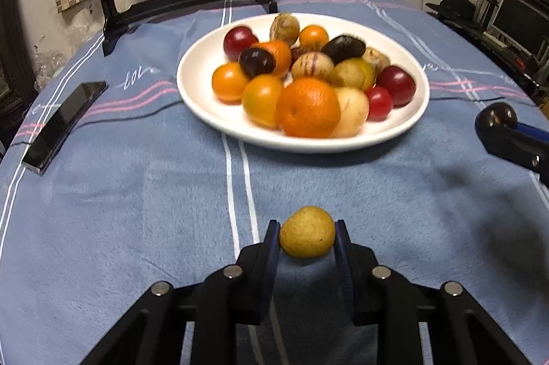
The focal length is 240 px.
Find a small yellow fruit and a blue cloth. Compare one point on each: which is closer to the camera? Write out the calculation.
Small yellow fruit: pixel (307, 230), depth ≈ 10.6 cm
Blue cloth: pixel (128, 199), depth ≈ 14.7 cm
Depths: 10.6 < 14.7
Answer: small yellow fruit
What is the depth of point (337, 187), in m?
0.170
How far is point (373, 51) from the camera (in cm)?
23.7
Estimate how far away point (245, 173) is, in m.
0.172
